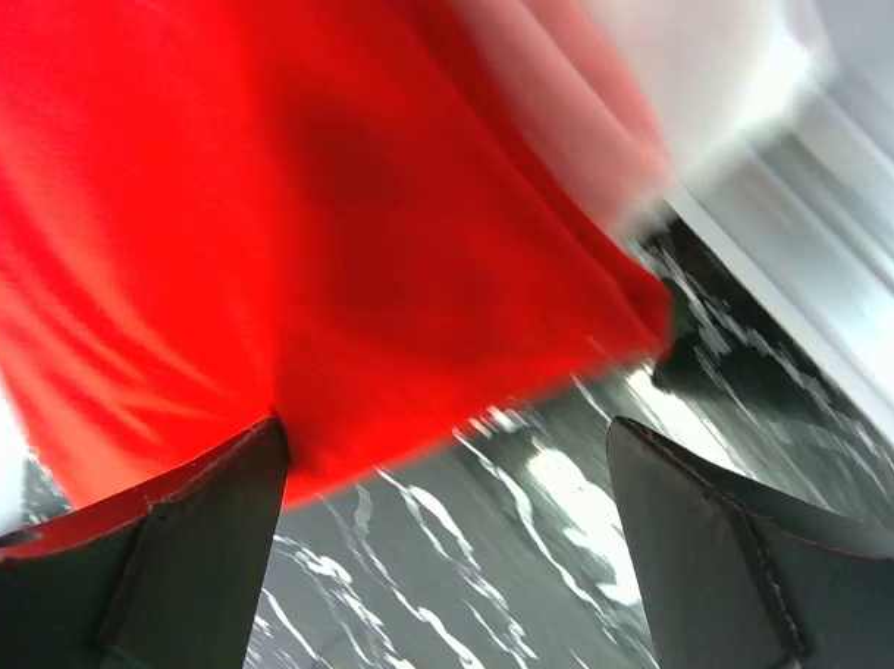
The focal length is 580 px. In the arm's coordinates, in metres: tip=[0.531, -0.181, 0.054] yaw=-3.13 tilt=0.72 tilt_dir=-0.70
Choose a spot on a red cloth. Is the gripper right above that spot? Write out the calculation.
Red cloth: pixel (284, 206)
Where the gripper would land: (451, 433)
Offset right in the picture ≈ -0.037 m
Offset up in the picture ≈ 0.057 m
Picture right, in the arm's axes = (cos(yaw), sin(yaw)) = (cos(-3.13), sin(-3.13)) = (-1.000, -0.012)
Picture up, in the arm's axes = (-sin(yaw), cos(yaw)) = (0.012, -1.000)
Move = offset right · picture right + offset up · picture up = -0.037 · (-1.000, -0.012) + 0.057 · (0.012, -1.000) = (0.038, -0.057) m
Target = tip + move = (0.531, -0.181) + (0.038, -0.057) = (0.569, -0.238) m
Distance to move = √(0.038² + (-0.057)²) = 0.069 m
Lined up (within 0.02 m)? 0.069 ≥ 0.02, so no
